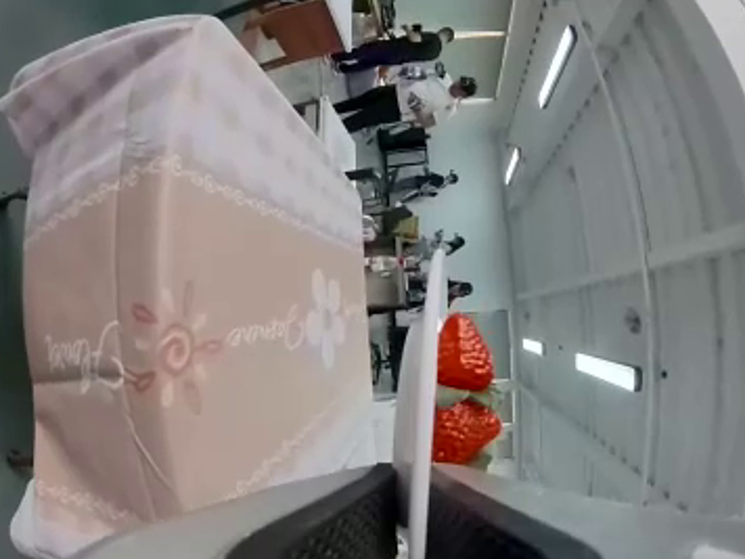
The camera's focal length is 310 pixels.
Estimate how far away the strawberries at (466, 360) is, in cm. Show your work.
True size ~ 3.4 cm
Endpoints: (466, 315), (466, 390)
Size in pixels = 390 - 315 = 75 px
Distance from the camera = focal length * true size / size in pixels = 310 * 3.4 / 75 = 14.1 cm
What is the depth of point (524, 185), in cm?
462.5
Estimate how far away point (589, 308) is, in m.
3.44
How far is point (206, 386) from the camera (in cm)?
25.9
